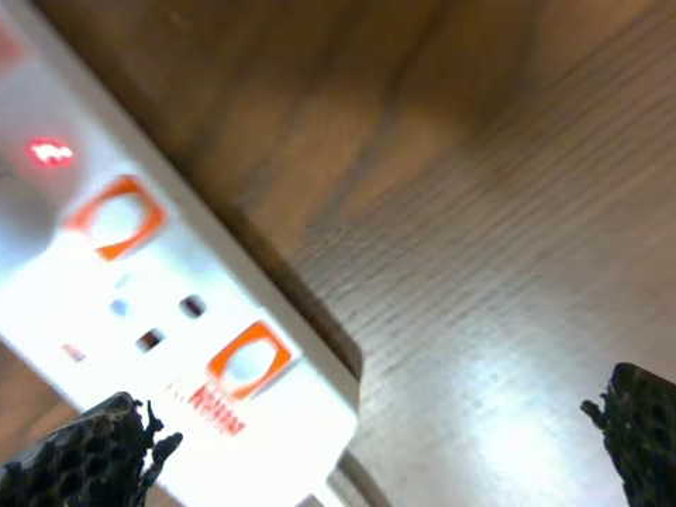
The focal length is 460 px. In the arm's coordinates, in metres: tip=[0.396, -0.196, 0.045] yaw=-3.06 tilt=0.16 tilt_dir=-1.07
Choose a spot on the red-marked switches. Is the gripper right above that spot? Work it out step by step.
Red-marked switches: at (116, 221)
Spot straight below the gripper: (370, 306)
Offset right in the image ≈ -0.069 m
Offset up in the image ≈ 0.033 m
Image right, in the arm's axes = (cos(yaw), sin(yaw)) = (cos(-3.06), sin(-3.06)) = (-0.997, -0.082)
Image up, in the arm's axes = (-sin(yaw), cos(yaw)) = (0.082, -0.997)
Move = offset right × image right + offset up × image up = -0.069 × (-0.997, -0.082) + 0.033 × (0.082, -0.997) = (0.071, -0.027) m
Target = tip + move = (0.396, -0.196) + (0.071, -0.027) = (0.467, -0.223) m
Distance to move = √(0.071² + (-0.027)²) = 0.076 m
Lined up (within 0.02 m)? 0.076 ≥ 0.02, so no
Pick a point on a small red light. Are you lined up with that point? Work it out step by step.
Small red light: at (47, 152)
Spot straight below the gripper: (370, 306)
Offset right in the image ≈ -0.083 m
Offset up in the image ≈ 0.051 m
Image right, in the arm's axes = (cos(yaw), sin(yaw)) = (cos(-3.06), sin(-3.06)) = (-0.997, -0.082)
Image up, in the arm's axes = (-sin(yaw), cos(yaw)) = (0.082, -0.997)
Move = offset right × image right + offset up × image up = -0.083 × (-0.997, -0.082) + 0.051 × (0.082, -0.997) = (0.087, -0.044) m
Target = tip + move = (0.396, -0.196) + (0.087, -0.044) = (0.483, -0.240) m
Distance to move = √(0.087² + (-0.044)²) = 0.097 m
Lined up (within 0.02 m)? 0.097 ≥ 0.02, so no
